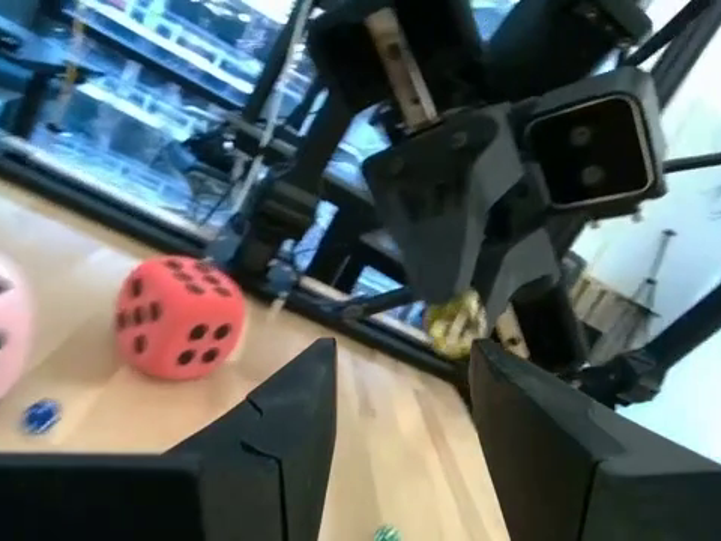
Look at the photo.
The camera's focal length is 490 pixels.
In this picture, how far from the camera is point (464, 86)? Answer in millimeters.
206
What is the distance between point (353, 433) and point (464, 86), measured point to point? Answer in millimeters.
366
distance from camera to point (359, 392)? Answer in millimeters.
566
How much further away from here is point (230, 323) than point (515, 29)? Answer in millimeters.
191
Guess how far point (353, 433) is from the lens. Answer in millimeters.
479
What's the camera's distance to point (365, 223)? Answer in millimeters.
1024
